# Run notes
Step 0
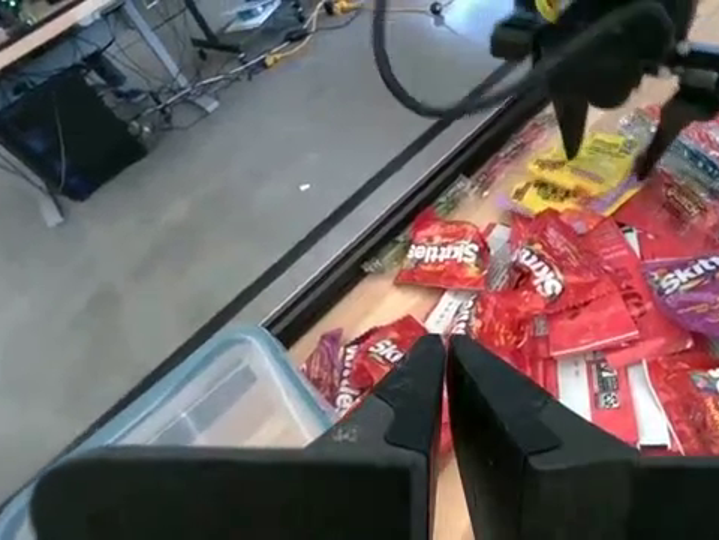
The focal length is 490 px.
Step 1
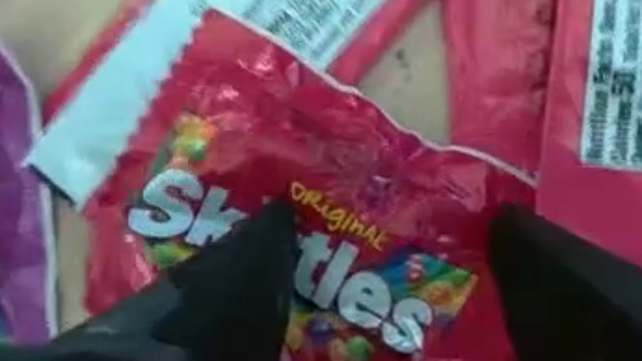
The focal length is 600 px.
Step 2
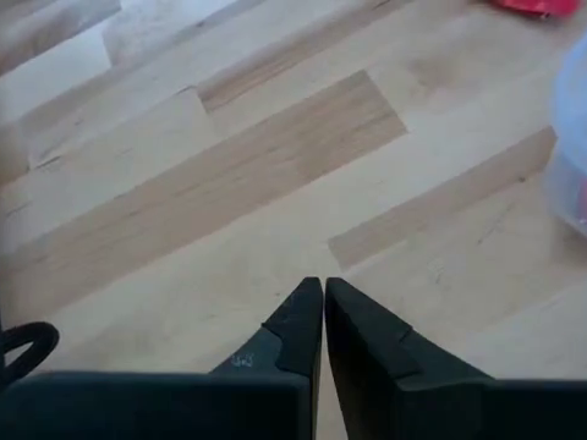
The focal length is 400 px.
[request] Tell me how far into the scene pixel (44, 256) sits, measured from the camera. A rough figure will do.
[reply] approximately 0.2 m
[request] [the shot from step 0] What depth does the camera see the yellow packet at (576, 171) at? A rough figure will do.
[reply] approximately 0.4 m
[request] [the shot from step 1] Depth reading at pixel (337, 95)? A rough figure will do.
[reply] approximately 0.1 m
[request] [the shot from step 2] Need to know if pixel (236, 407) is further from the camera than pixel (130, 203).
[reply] no
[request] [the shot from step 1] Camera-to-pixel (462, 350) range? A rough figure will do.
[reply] approximately 0.1 m
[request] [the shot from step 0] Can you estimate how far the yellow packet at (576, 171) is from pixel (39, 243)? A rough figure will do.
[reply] approximately 2.9 m
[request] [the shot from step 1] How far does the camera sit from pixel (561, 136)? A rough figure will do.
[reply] approximately 0.1 m
